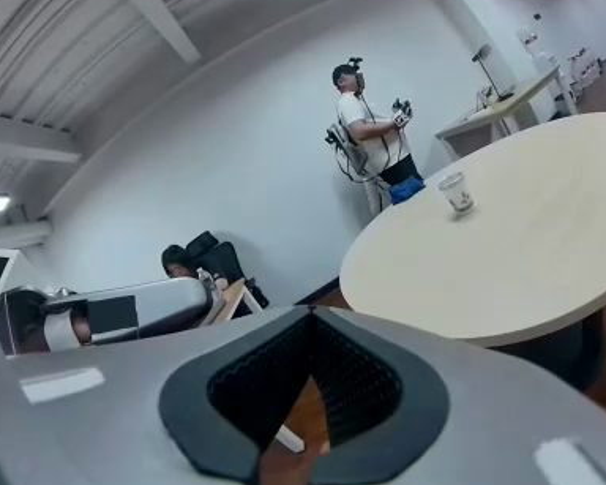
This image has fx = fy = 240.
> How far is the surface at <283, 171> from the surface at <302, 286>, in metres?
Approximately 1.071 metres
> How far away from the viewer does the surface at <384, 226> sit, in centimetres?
Approximately 79.2 centimetres
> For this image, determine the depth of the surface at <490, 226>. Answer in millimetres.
Approximately 399 millimetres
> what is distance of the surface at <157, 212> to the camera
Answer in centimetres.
Approximately 211.7 centimetres
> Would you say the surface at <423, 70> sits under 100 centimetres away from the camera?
No
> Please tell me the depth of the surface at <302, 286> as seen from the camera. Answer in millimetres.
Approximately 2253 millimetres
